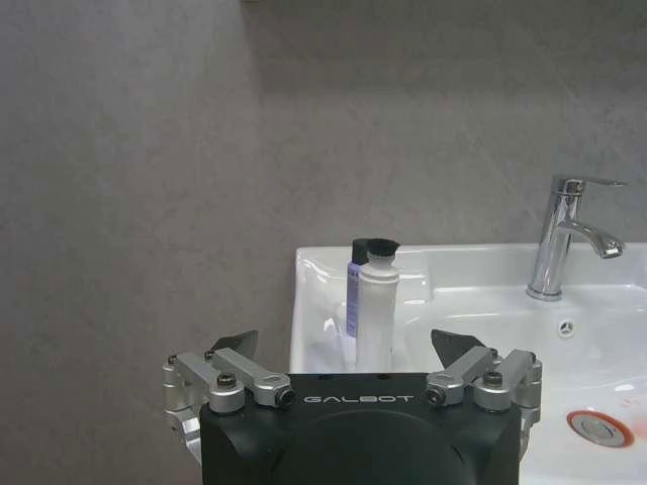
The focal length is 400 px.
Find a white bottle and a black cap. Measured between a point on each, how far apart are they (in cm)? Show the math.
White bottle: at (378, 275), depth: about 35.9 cm
Black cap: at (382, 248), depth: about 36.0 cm
Gap in the image plane: about 2.5 cm
Depth gap = 36.0 - 35.9 = 0.1 cm
Straight-line distance = sqrt(gap in the image plane^2 + depth gap^2) = sqrt(2.5^2 + 0.1^2) = 2.5 cm
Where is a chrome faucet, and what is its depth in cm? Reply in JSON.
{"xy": [560, 222], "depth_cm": 55.5}
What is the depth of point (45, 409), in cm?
67.7
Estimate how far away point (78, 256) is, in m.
0.61
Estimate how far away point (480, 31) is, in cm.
56.1
